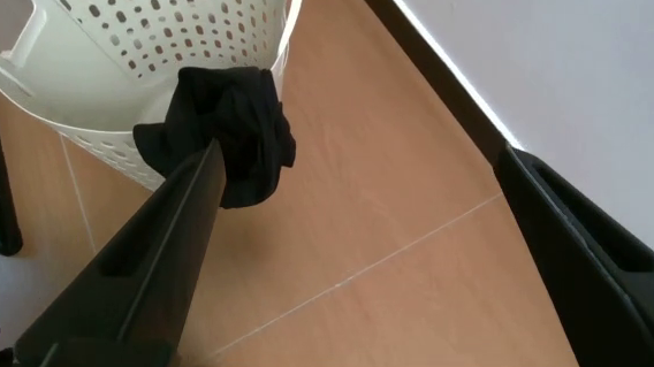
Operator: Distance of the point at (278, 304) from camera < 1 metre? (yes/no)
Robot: yes
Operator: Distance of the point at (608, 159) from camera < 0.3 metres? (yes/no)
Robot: no
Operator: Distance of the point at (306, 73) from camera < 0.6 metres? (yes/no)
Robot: no
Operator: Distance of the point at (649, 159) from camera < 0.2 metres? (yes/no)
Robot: no
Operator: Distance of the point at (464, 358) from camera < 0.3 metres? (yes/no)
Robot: no
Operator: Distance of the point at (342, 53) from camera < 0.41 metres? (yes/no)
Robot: no
